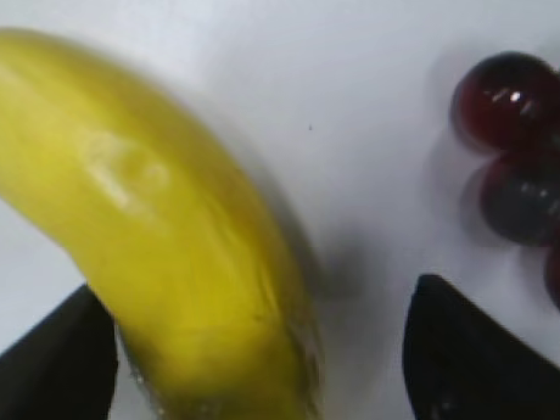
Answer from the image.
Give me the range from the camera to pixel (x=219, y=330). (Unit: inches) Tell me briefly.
Pixel (x=219, y=330) sits 3.9 in from the camera.
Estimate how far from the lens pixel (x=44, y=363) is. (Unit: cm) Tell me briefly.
The distance between the lens and pixel (x=44, y=363) is 8.7 cm.
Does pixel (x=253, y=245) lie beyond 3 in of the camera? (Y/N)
Y
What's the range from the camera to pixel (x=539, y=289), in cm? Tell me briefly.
From the lens, pixel (x=539, y=289) is about 13.3 cm away.
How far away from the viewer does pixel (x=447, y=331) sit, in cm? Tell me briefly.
From the viewpoint of this photo, pixel (x=447, y=331) is 9.9 cm away.
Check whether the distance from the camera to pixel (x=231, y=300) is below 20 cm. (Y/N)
Y
